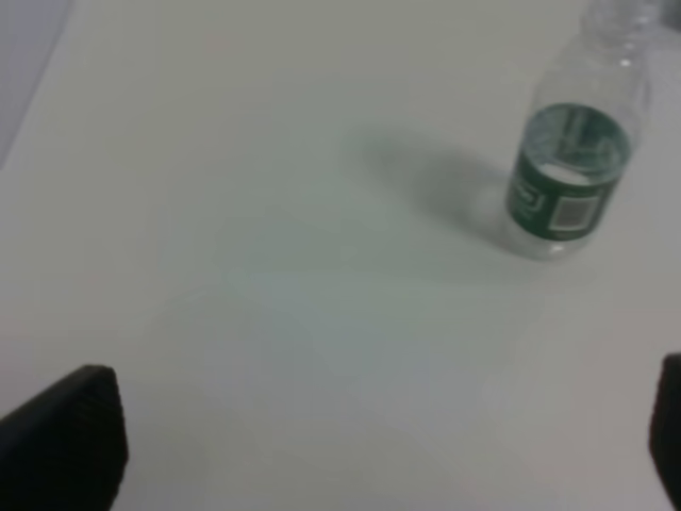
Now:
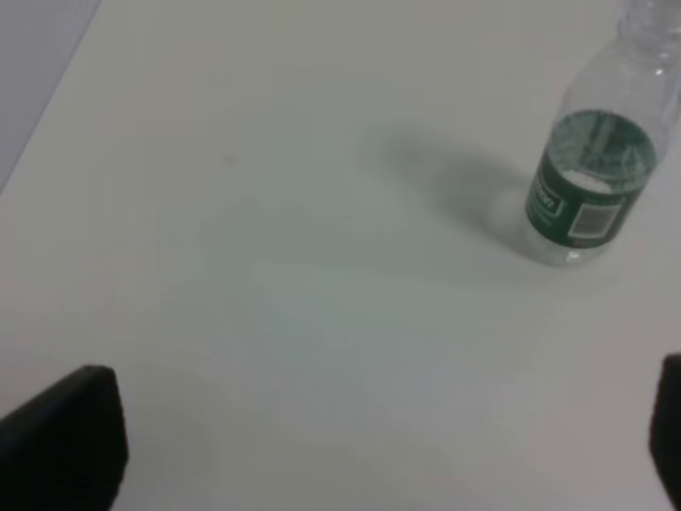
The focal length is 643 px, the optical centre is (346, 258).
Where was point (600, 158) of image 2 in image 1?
[575, 150]
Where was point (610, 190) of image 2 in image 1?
[587, 181]
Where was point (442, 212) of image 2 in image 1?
[424, 213]
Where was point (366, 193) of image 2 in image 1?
[348, 199]
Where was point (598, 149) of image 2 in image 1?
[573, 142]
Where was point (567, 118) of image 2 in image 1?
[540, 113]
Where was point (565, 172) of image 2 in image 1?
[542, 167]
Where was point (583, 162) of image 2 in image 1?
[559, 155]
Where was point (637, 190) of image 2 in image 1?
[614, 180]
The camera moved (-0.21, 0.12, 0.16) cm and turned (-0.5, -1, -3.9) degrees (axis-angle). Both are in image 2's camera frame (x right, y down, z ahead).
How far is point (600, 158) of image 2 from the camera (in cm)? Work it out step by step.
Match in image 1: (575, 150)
Lens distortion: small
Without the rotation = (575, 150) rotated by (0.5, 1, 3.9) degrees = (595, 160)
Disparity in x = 595 - 600 = -5 px, too small to triangulate
Depth ≈ 35.1 cm
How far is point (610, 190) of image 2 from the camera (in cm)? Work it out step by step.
Match in image 1: (587, 181)
Lens distortion: small
Without the rotation = (587, 181) rotated by (0.5, 1, 3.9) degrees = (605, 192)
Disparity in x = 605 - 610 = -5 px, too small to triangulate
Depth ≈ 36.3 cm
